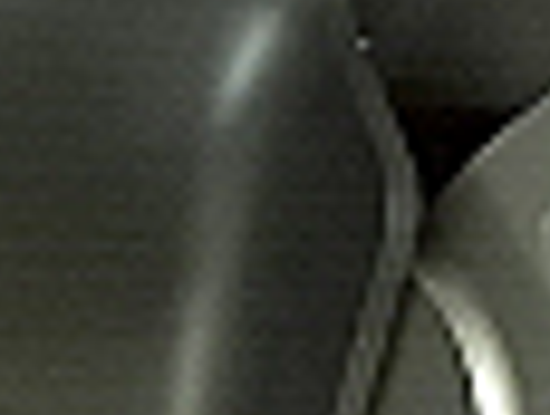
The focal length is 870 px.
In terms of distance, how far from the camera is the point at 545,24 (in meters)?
0.326

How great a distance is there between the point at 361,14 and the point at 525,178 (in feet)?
0.311

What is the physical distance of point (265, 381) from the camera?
0.249 metres

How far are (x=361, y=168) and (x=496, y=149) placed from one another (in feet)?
0.120

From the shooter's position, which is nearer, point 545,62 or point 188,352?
point 188,352

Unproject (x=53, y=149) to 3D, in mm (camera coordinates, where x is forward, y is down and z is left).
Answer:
(222, -14, 53)

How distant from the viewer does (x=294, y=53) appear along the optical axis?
0.785 feet

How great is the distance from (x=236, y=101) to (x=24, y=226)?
0.063m

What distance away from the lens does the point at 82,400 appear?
243 mm

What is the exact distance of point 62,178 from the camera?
225 mm

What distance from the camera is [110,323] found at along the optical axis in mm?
241

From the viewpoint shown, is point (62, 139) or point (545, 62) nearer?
point (62, 139)

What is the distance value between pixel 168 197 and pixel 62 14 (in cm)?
5.3

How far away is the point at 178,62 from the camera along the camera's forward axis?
0.759 ft

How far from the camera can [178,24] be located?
0.229m

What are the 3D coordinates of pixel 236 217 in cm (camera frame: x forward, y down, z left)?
(24.4, 0.3, 1.0)

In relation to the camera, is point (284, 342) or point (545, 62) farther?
point (545, 62)

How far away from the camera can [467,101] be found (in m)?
0.319

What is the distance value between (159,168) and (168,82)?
23 millimetres

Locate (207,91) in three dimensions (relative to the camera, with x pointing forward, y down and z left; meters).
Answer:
(0.237, -0.030, 0.017)

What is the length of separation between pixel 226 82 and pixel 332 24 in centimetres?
3.3
